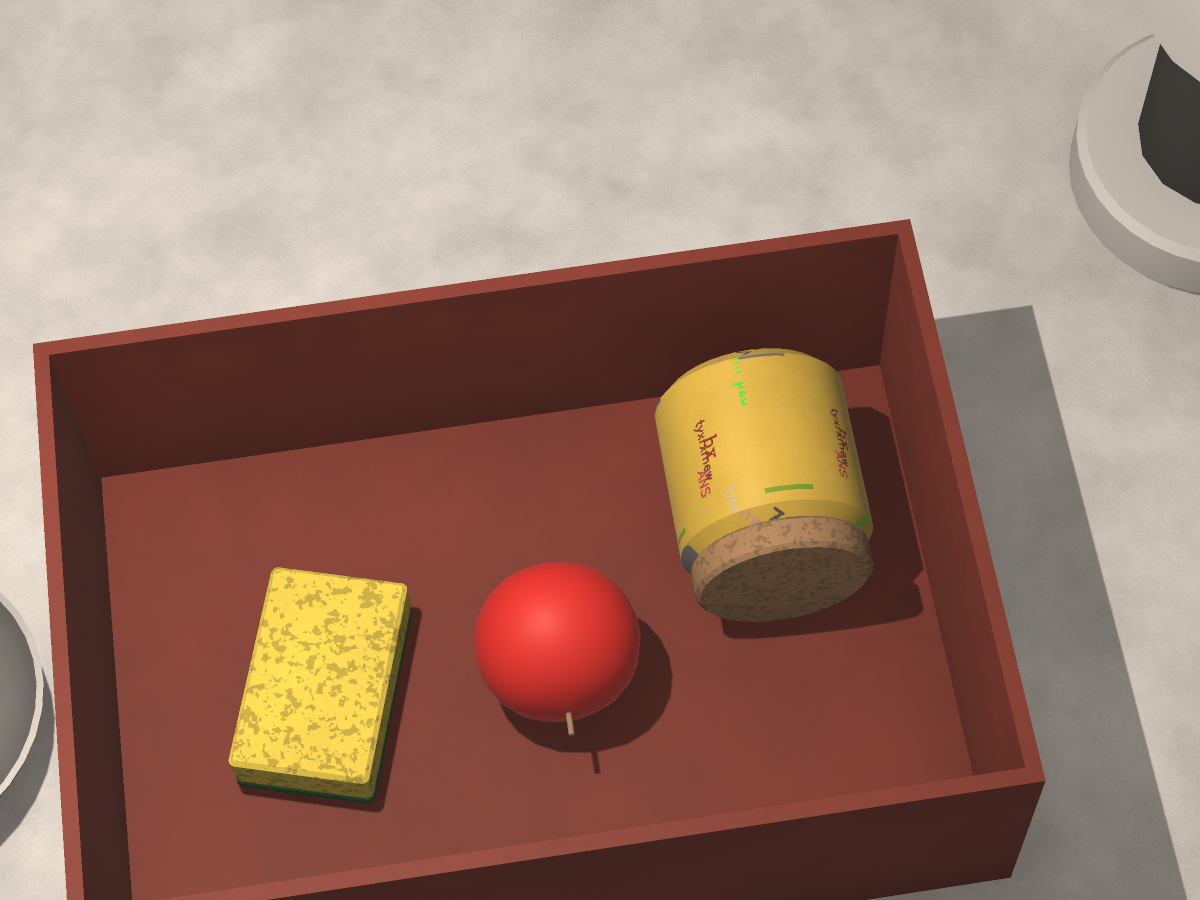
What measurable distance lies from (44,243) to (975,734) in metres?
0.51

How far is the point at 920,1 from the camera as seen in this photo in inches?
53.23

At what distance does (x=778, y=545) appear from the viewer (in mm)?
1123

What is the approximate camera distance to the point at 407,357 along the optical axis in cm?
118.0

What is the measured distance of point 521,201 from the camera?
130.3 centimetres

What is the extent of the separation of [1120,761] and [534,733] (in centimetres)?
25.7

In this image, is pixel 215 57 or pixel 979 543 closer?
pixel 979 543

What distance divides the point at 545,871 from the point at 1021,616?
277mm

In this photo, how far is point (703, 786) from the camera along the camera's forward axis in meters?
1.16

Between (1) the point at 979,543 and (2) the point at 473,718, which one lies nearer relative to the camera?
(1) the point at 979,543

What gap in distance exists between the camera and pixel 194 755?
117.3 centimetres

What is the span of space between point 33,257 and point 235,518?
0.18 m

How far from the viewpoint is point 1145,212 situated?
1.25 meters

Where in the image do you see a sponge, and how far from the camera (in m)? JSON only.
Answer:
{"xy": [321, 685], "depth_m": 1.156}

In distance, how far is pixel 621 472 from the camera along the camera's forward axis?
1.23 meters

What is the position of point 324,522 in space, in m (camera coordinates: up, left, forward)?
(-0.033, 0.126, 1.223)

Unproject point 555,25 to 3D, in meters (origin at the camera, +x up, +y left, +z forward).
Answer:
(0.215, 0.023, 1.351)

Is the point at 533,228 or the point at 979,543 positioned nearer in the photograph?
the point at 979,543
